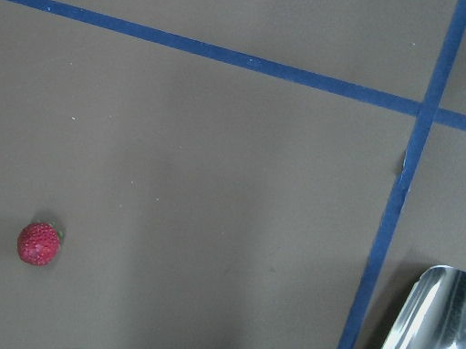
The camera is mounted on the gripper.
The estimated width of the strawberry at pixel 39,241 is 1 inch.
